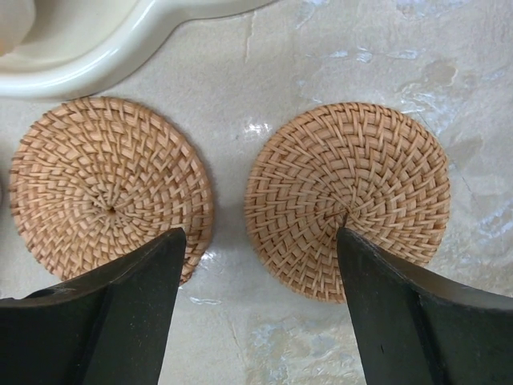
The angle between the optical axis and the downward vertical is 15 deg.
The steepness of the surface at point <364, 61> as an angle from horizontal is 0 deg.
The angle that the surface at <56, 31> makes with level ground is 4 deg.
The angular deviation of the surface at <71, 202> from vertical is 88 deg.
